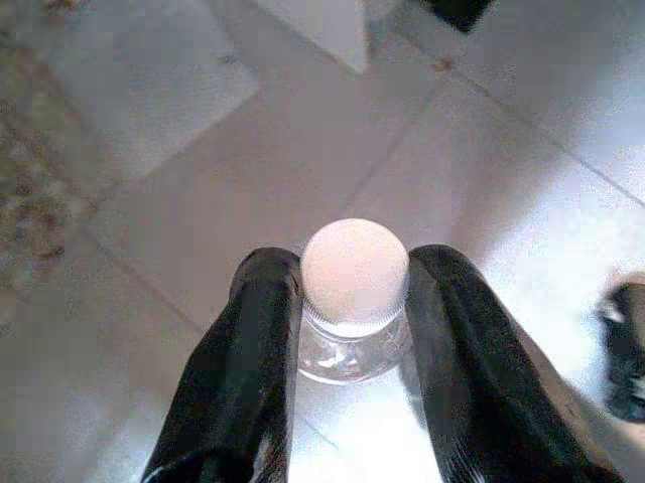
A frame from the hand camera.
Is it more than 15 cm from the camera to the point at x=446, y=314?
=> no
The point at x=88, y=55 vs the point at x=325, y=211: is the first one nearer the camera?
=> no
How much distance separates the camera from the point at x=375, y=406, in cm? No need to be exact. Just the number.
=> 62
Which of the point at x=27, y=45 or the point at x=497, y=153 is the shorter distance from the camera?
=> point at x=497, y=153
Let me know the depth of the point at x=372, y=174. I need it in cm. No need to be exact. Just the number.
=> 64
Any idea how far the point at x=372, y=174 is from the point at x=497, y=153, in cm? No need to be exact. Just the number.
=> 19
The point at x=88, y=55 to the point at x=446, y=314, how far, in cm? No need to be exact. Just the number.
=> 91
